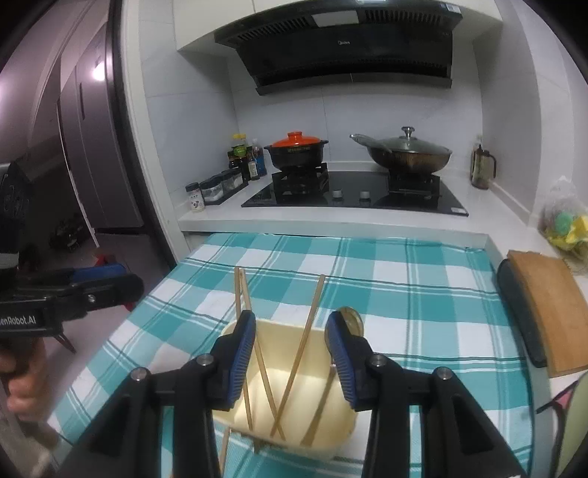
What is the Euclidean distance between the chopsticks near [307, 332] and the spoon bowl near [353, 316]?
6.1 centimeters
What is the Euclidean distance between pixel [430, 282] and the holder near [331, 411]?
33.1 centimeters
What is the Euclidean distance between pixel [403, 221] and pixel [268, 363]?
47.7 centimeters
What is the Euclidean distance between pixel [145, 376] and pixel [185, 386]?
1.8 centimeters
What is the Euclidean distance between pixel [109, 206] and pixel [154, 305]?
78.9 centimeters
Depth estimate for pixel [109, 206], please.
87.4 centimeters
